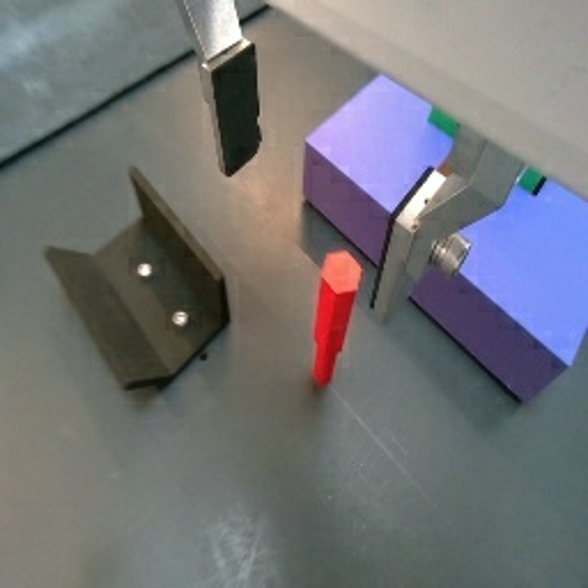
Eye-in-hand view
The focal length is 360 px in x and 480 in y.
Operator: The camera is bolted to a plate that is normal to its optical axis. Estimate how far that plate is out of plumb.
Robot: 56°.
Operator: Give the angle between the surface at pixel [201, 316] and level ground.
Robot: 3°.
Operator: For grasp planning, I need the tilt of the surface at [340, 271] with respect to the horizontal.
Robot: 1°.
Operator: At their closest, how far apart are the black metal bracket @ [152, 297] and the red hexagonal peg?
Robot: 0.070 meters.
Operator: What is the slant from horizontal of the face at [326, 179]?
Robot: 90°.
